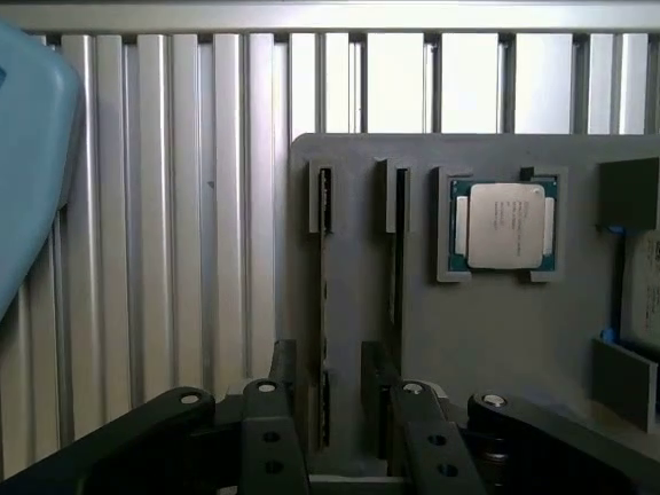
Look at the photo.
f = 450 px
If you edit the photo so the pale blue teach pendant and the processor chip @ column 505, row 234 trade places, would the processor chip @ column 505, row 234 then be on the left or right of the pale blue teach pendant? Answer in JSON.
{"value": "left"}

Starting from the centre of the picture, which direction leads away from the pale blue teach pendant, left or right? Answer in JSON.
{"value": "right"}

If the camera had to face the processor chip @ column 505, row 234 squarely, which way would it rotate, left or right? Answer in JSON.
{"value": "right"}

